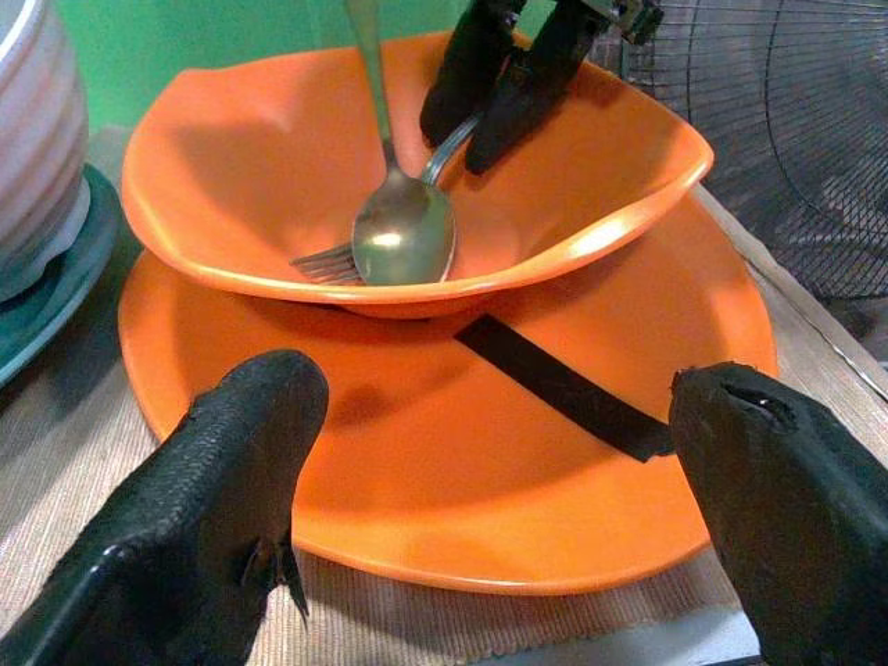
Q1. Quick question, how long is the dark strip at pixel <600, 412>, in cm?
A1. Roughly 7.2 centimeters.

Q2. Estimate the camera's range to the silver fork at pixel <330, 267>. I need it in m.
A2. Roughly 0.206 meters.

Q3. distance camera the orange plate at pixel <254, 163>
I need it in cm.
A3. Roughly 21.1 centimeters.

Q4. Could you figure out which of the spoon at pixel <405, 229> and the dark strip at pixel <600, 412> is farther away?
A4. The spoon.

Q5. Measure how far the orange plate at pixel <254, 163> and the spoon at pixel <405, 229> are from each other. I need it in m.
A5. Roughly 0.065 meters.

